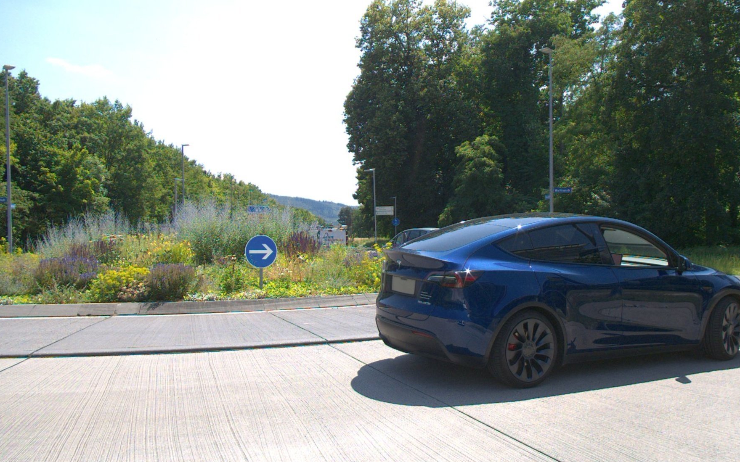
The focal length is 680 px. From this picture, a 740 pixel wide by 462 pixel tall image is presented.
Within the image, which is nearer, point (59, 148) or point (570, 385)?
point (570, 385)

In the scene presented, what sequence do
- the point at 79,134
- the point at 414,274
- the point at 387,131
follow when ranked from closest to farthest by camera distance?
the point at 414,274 < the point at 387,131 < the point at 79,134

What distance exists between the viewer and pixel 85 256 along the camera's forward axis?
13.9 meters

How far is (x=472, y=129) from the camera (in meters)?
57.0

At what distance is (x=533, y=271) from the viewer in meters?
6.44

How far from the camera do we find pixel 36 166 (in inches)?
2283

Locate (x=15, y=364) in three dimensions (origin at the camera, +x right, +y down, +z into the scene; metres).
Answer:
(-3.83, 1.38, 7.42)

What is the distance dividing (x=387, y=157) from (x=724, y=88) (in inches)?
1120

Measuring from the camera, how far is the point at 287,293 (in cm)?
1197

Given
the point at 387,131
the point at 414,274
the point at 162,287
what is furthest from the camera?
the point at 387,131

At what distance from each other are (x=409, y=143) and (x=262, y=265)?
48268 millimetres

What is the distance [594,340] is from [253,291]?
6.89 metres

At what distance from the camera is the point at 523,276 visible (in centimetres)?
646

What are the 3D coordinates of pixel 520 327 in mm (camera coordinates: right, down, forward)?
(1402, 858, 6310)

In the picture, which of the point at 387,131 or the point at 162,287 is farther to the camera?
the point at 387,131

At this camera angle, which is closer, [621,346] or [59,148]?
[621,346]

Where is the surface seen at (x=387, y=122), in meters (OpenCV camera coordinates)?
(1.48, -8.65, 56.81)

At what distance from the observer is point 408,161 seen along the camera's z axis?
6123 centimetres

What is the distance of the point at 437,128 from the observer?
209 ft

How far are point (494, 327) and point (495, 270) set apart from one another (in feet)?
1.66

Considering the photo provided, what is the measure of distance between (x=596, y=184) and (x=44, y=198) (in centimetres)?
4228

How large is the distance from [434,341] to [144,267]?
867cm

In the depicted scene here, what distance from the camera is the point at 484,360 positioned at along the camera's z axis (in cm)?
614
